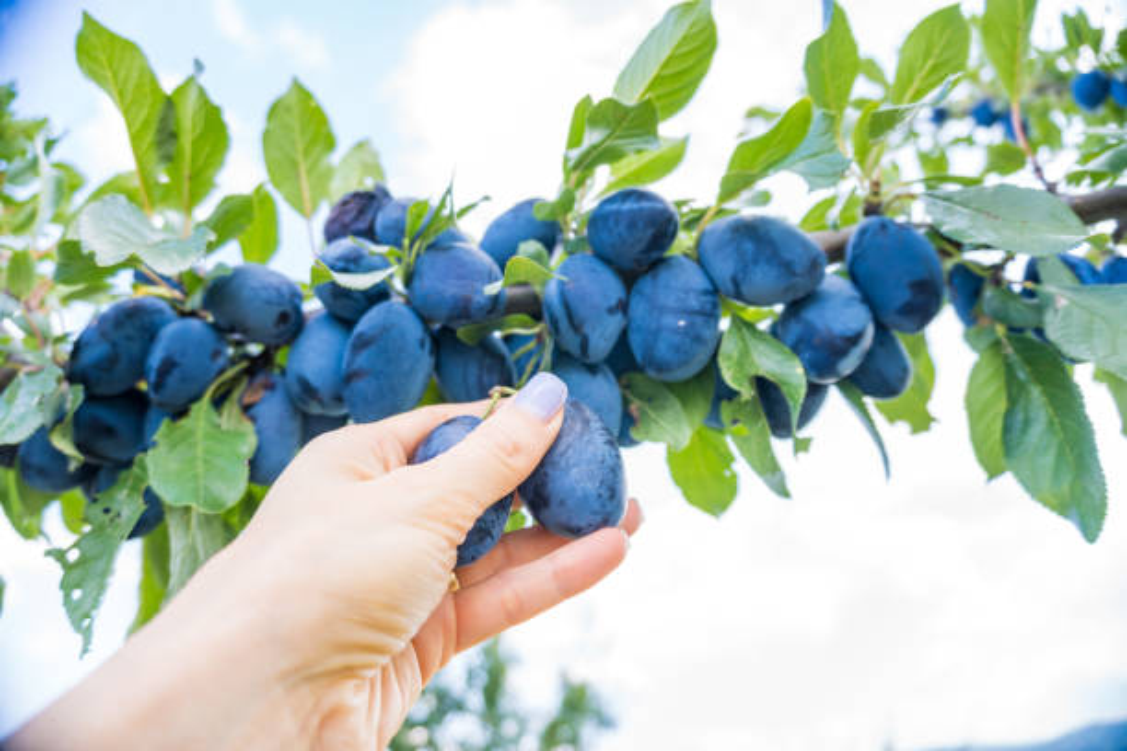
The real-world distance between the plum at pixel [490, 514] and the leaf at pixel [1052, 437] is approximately 8 inches.
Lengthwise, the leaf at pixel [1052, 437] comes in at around 3 inches.
